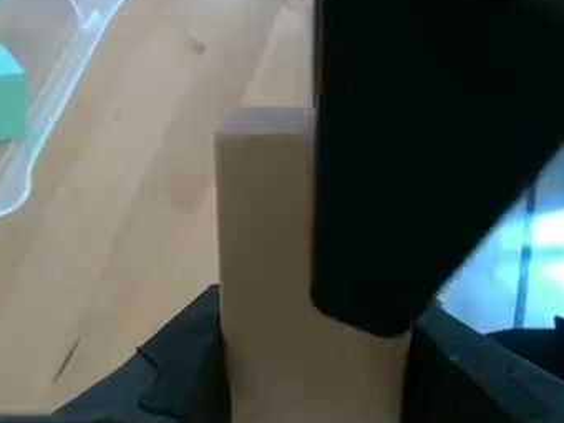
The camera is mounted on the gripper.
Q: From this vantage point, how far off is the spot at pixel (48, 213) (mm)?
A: 326 mm
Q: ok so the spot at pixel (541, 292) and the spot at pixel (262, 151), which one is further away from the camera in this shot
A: the spot at pixel (541, 292)
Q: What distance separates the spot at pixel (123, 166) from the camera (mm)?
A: 364 mm
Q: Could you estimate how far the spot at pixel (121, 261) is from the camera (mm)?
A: 352 mm
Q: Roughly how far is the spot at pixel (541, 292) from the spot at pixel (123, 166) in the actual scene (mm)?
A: 2395 mm
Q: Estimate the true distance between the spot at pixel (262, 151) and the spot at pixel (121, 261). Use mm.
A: 298 mm
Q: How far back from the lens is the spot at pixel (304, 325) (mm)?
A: 83 mm
